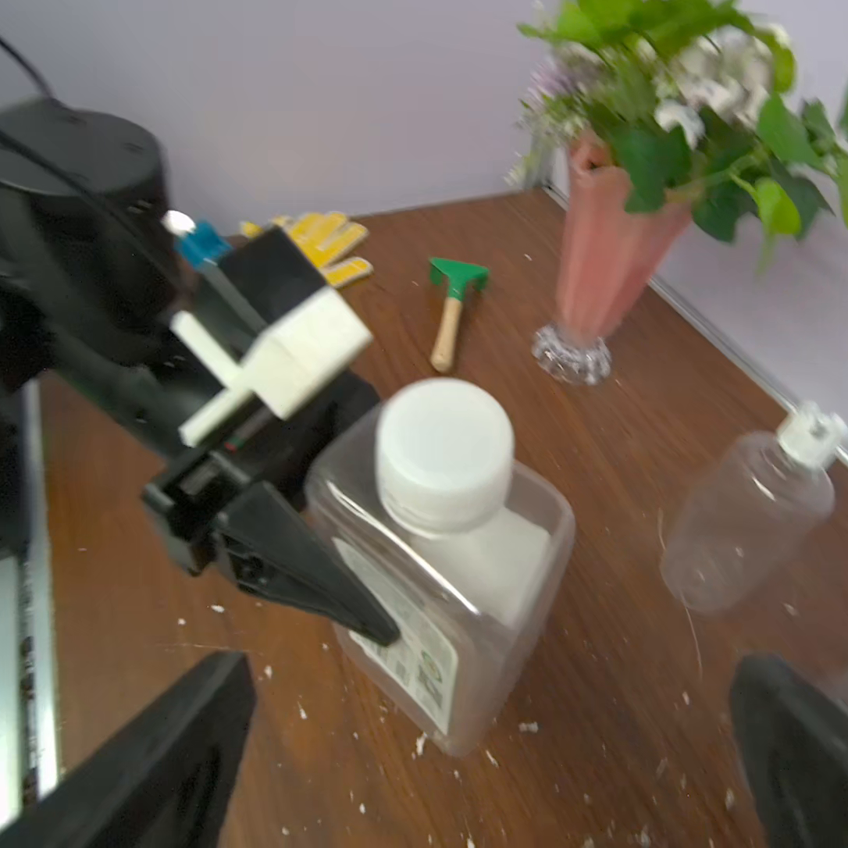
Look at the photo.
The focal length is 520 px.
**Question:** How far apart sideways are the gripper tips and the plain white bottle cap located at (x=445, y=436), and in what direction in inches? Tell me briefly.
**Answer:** 0.3 inches to the left.

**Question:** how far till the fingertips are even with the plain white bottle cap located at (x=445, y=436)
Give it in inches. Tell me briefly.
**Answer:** Around 2.3 inches forward.

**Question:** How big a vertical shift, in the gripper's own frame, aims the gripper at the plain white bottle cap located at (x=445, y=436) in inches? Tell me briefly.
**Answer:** Nudge it 0.5 inches up.

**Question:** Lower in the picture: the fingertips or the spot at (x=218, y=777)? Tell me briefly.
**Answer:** In the picture, the spot at (x=218, y=777) appears lower than the fingertips.

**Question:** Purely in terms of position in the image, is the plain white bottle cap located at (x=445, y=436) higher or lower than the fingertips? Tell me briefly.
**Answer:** In the image, the plain white bottle cap located at (x=445, y=436) appears higher than the fingertips.

